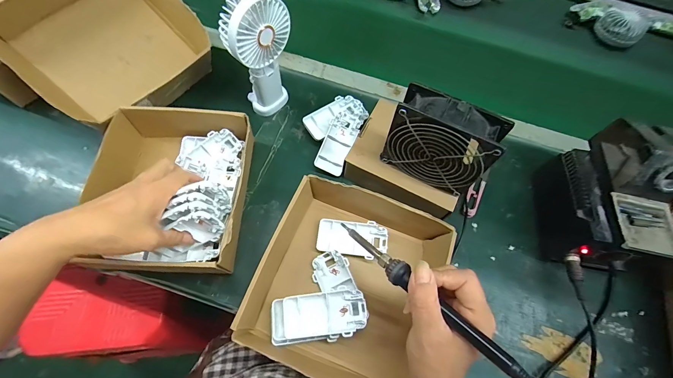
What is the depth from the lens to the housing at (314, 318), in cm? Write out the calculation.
Opposite edges: (270, 323), (368, 314)
Actual size across the line of sight ~ 11.5 cm
Size in pixels = sqrt((368 - 270)**2 + (323 - 314)**2) = 98 px
Focal length ~ 300 px
Depth = focal length * actual size / size in pixels = 300 * 11.5 / 98 = 35.2 cm
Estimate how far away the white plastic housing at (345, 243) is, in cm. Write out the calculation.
Opposite edges: (317, 232), (388, 243)
Actual size across the line of sight ~ 9.9 cm
Size in pixels = sqrt((388 - 317)**2 + (243 - 232)**2) = 72 px
Depth = focal length * actual size / size in pixels = 300 * 9.9 / 72 = 41.2 cm
